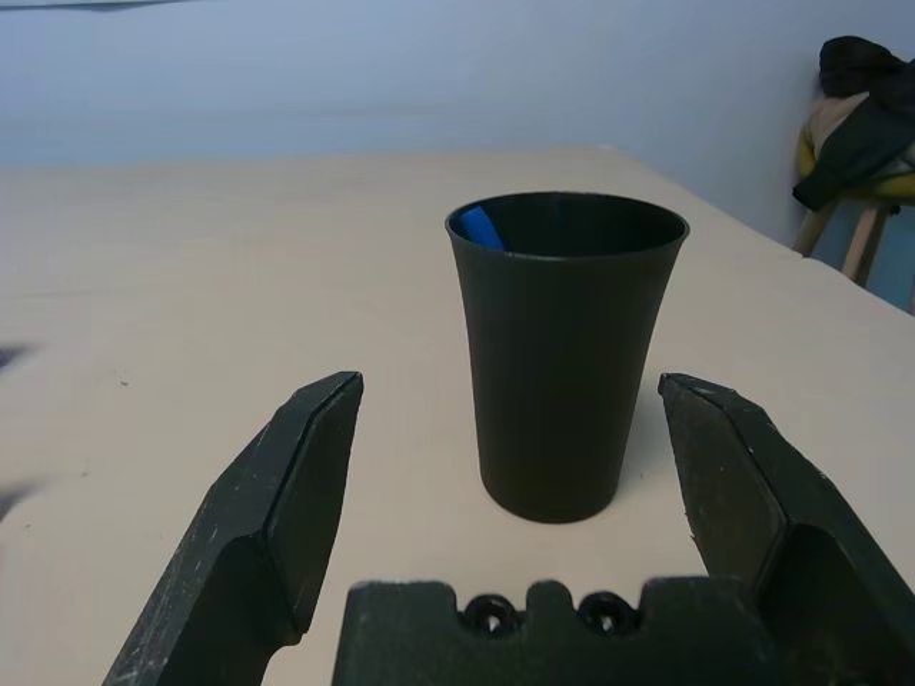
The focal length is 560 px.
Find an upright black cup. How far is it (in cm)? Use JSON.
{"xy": [561, 359], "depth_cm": 19.2}
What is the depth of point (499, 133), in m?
1.236
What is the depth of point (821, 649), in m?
0.074
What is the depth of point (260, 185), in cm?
80.1
